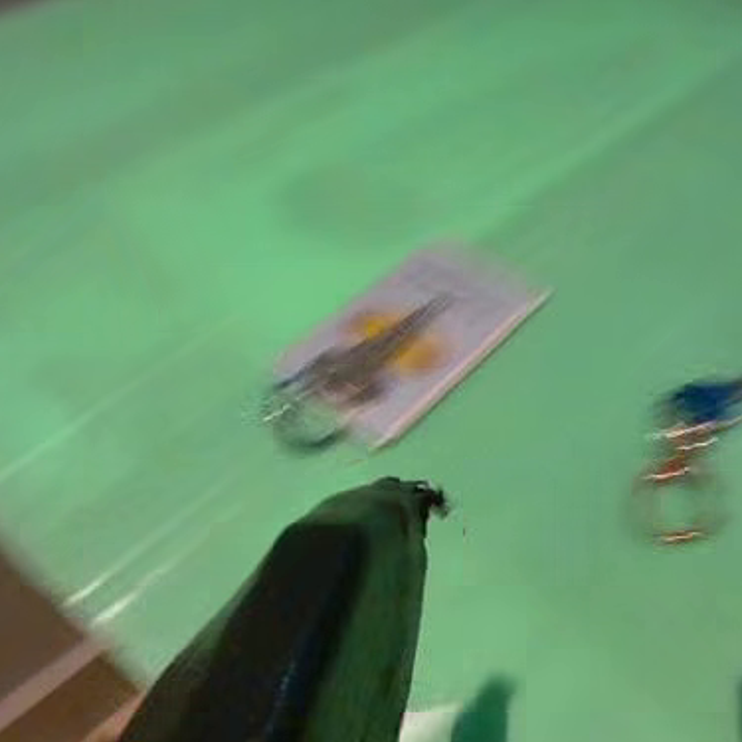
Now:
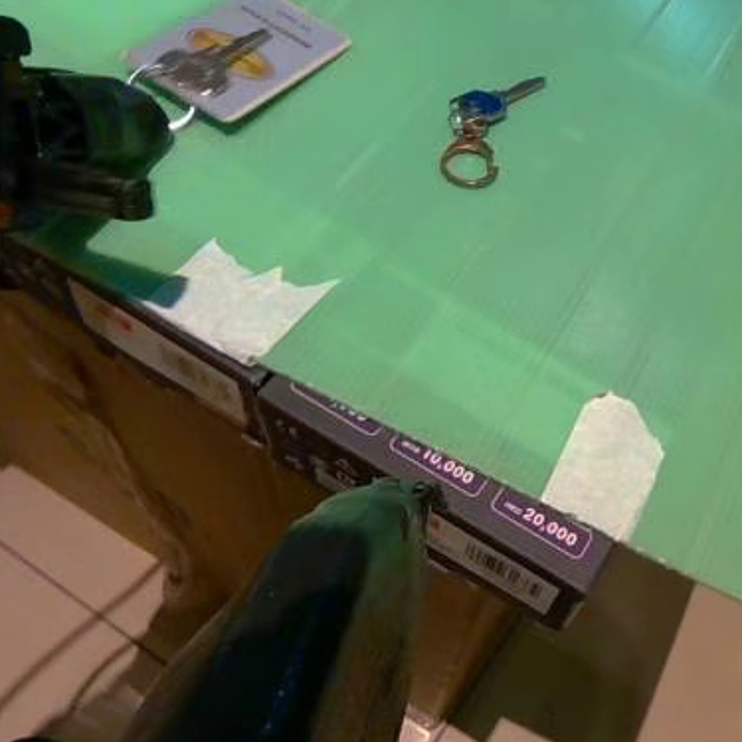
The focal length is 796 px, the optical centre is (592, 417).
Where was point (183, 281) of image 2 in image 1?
hidden
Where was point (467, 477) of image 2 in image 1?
out of view
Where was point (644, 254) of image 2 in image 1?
out of view
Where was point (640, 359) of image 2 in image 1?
out of view
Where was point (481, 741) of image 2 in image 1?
out of view
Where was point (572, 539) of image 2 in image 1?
out of view
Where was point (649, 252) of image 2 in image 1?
out of view
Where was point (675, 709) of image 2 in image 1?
out of view
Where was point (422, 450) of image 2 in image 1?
out of view
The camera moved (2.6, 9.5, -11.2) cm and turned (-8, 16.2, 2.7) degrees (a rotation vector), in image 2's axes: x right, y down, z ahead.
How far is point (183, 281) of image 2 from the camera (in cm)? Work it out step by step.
Same point in image 1: hidden, so can't triangulate
Depth: about 27.8 cm
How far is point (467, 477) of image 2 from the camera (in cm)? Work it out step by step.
Same point in image 1: out of view, so can't triangulate
Depth: about 25.8 cm
